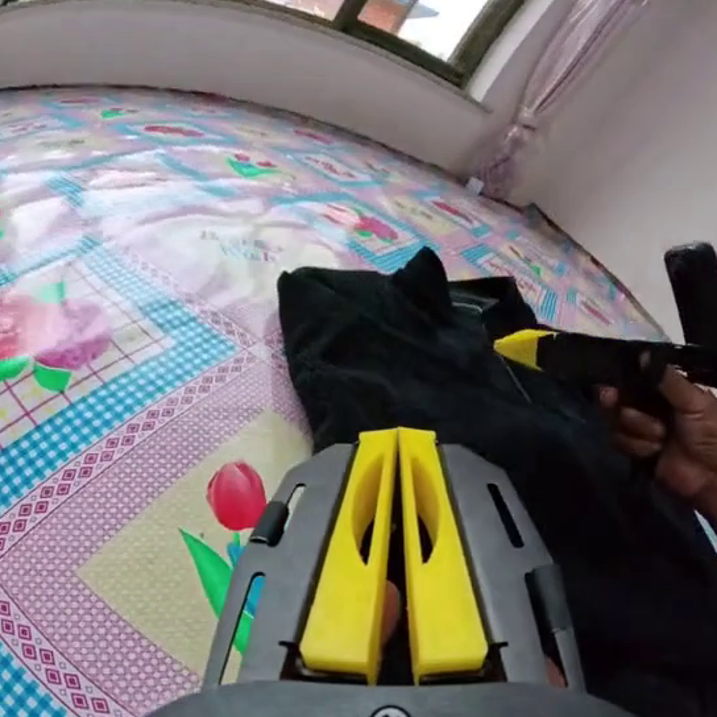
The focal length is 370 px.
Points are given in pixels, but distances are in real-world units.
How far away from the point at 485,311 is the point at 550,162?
164.1 cm

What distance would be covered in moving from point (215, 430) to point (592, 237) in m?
1.87

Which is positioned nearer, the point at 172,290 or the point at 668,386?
the point at 668,386

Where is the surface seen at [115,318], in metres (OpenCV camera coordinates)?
(-0.241, -0.050, 0.333)

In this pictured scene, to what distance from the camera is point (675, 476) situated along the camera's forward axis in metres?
0.19

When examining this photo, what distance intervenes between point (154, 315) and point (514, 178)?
1.81 m

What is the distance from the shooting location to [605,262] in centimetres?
148.2

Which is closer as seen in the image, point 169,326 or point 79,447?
point 79,447

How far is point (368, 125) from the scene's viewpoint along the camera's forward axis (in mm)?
1469

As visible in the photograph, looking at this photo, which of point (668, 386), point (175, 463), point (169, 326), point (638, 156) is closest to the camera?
point (668, 386)

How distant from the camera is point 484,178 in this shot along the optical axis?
1.61 metres

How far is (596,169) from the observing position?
150.7 cm

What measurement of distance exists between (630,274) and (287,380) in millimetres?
1683

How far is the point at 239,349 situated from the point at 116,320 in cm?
12.9

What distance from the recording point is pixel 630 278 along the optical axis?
1374 mm

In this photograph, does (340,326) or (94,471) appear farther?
(340,326)

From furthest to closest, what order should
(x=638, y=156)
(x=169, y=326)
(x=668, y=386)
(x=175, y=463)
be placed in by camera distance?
(x=638, y=156)
(x=169, y=326)
(x=175, y=463)
(x=668, y=386)

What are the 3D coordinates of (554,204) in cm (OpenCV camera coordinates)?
(98.2, -85.2, 172.3)

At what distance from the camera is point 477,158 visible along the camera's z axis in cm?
162.3

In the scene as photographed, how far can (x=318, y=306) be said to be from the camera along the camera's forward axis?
38.4 cm

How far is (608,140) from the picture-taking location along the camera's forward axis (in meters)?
1.44

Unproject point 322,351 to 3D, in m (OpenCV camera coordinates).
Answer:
(-0.034, -0.007, 0.348)

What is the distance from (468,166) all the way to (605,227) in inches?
27.90
